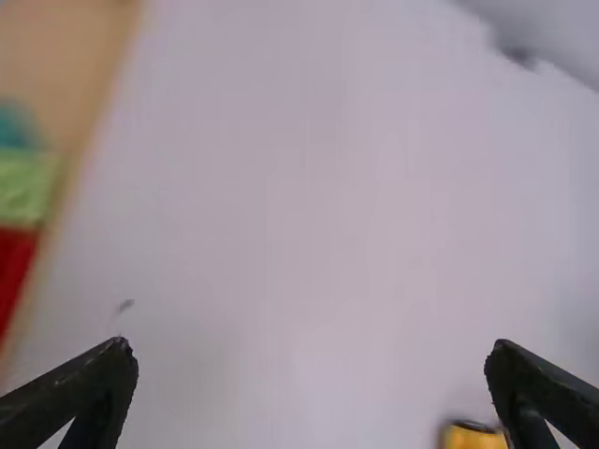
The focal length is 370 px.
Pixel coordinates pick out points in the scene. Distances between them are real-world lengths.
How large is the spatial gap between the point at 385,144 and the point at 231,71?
0.137 meters

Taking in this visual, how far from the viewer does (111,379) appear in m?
0.084

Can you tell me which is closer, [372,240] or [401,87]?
[372,240]

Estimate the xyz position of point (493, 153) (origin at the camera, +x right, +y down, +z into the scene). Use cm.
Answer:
(18.9, -7.5, 36.9)

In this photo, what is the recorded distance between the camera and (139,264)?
0.210 m

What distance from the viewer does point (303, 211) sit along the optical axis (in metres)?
0.263

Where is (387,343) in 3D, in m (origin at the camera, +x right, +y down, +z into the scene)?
(0.058, 0.084, 0.264)

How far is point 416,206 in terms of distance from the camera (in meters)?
0.307

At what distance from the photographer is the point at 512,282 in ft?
1.091

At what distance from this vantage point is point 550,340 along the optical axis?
0.334 m

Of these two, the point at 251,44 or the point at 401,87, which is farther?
the point at 401,87

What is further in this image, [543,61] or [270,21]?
[543,61]

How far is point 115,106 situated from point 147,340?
14.5cm

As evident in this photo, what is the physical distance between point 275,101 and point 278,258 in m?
0.121

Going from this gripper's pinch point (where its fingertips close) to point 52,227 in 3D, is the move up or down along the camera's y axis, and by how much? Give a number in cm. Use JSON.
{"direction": "up", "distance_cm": 3.5}

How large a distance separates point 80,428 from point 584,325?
16.99 inches

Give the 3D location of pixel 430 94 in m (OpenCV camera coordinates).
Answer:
(0.118, -0.129, 0.351)

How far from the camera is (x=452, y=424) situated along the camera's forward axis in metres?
0.269

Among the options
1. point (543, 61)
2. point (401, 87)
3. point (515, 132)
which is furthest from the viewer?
point (543, 61)

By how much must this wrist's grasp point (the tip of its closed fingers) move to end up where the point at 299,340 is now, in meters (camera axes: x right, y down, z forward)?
(-0.005, 0.039, 0.143)

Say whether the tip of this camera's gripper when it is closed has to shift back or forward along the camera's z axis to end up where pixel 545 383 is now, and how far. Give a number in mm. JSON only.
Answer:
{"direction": "back", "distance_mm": 23}

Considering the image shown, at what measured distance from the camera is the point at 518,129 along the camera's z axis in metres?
0.396

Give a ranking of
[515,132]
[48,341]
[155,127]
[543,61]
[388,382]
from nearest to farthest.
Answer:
[48,341] → [155,127] → [388,382] → [515,132] → [543,61]

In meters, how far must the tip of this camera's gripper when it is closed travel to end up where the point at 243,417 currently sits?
0.145

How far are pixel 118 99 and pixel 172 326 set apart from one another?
0.146m

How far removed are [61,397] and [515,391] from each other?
95mm

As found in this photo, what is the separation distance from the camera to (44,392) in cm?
6.5
